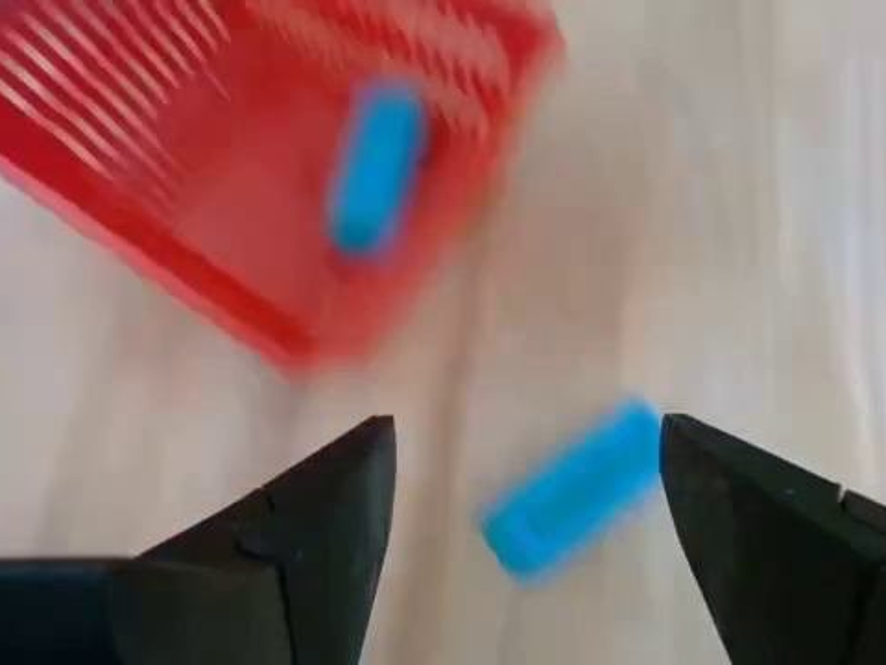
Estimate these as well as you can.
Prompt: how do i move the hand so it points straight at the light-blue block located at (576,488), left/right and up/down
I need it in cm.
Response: Right: 1.9 centimeters, down: 4.2 centimeters

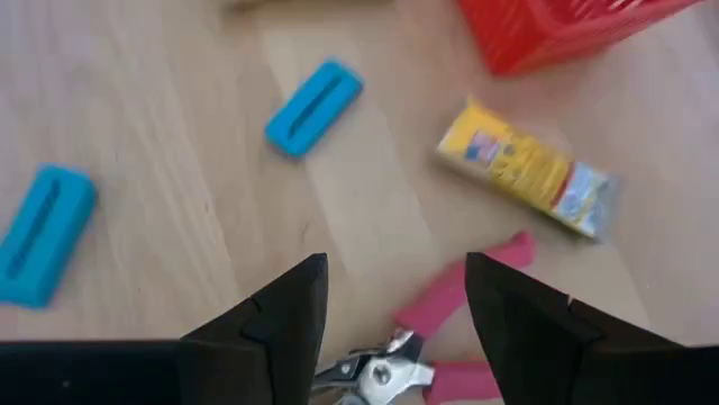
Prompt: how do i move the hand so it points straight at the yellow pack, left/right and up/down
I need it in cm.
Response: Right: 6.9 centimeters, up: 1.0 centimeters

